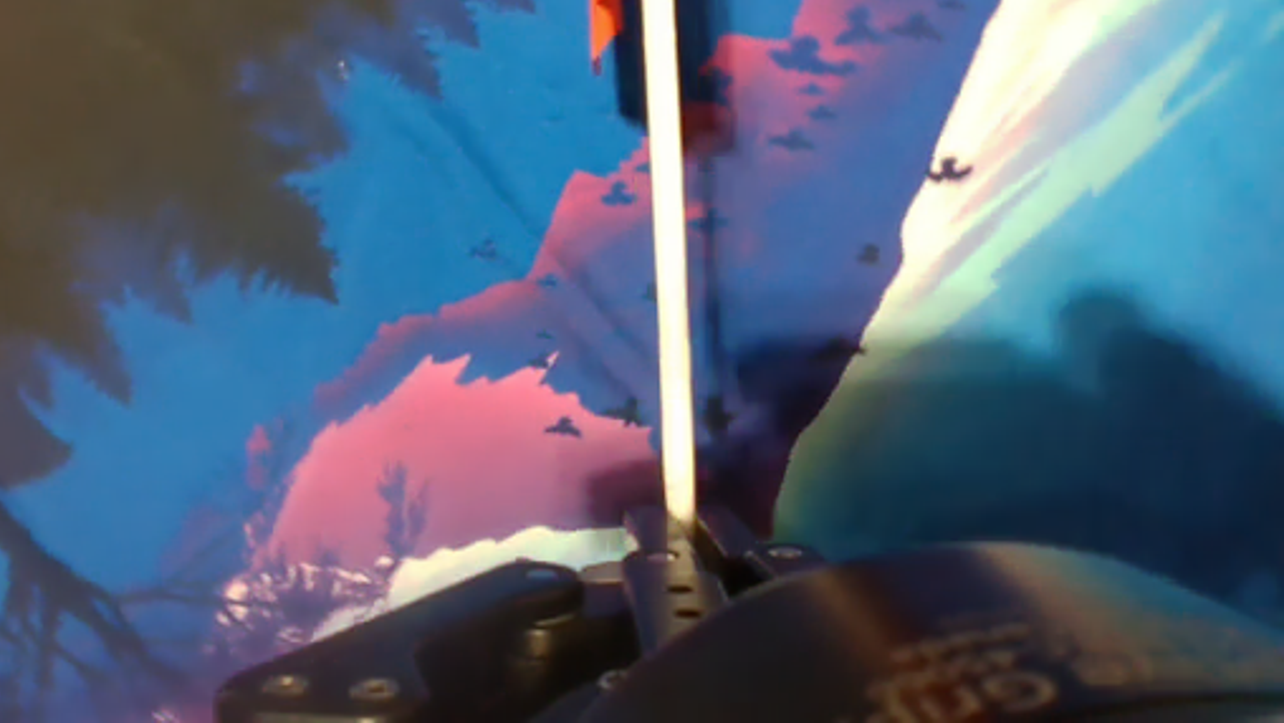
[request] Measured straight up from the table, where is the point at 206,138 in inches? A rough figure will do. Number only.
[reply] 0
